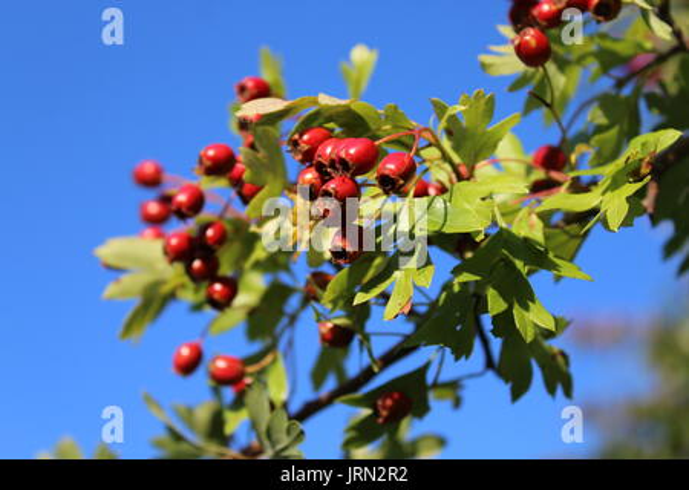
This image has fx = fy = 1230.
Q1. Judging by the image, how wide do you think the cluster of red berries @ (343, 172) is?
A1. A grasp on the cluster of red berries @ (343, 172) requires a jaw opening of about 0.035 m.

Q2. For this image, determine the depth of the cluster of red berries @ (343, 172).
A2. The camera sees the cluster of red berries @ (343, 172) at a depth of 0.272 m.

Q3. Hey, which is nearer the camera, the dark brown branch @ (354, 382) or the bright red fruit @ (308, 144)?
A3. In the comparison between the dark brown branch @ (354, 382) and the bright red fruit @ (308, 144), the closer to the camera is the bright red fruit.

Q4. distance from the dark brown branch @ (354, 382) to the cluster of red berries @ (343, 172)?
A4. From the dark brown branch @ (354, 382) to the cluster of red berries @ (343, 172) it is 0.085 m.

Q5. What's the distance to the green leaf @ (400, 385) from the camera position?
A5. The green leaf @ (400, 385) has a depth from the camera of 0.327 m.

